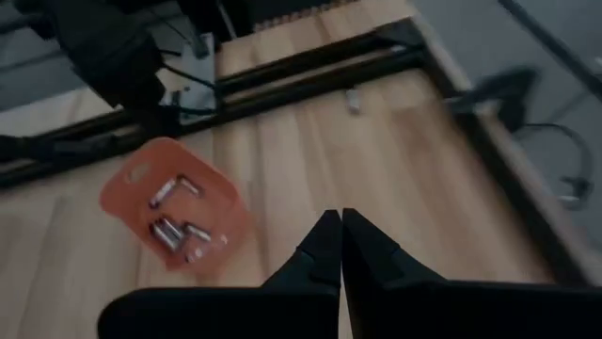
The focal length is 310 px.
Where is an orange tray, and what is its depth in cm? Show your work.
Position in the image: (173, 211)
Edge pixels: (126, 161), (233, 254)
Size in the image = sqrt((233 - 126)^2 + (254 - 161)^2) = 142 px
Actual size: about 16.1 cm
Distance from the camera = focal length * actual size / size in the image = 310 * 16.1 / 142 = 35.1 cm
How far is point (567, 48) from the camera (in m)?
1.486
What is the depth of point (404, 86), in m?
0.399
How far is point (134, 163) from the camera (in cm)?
34.7
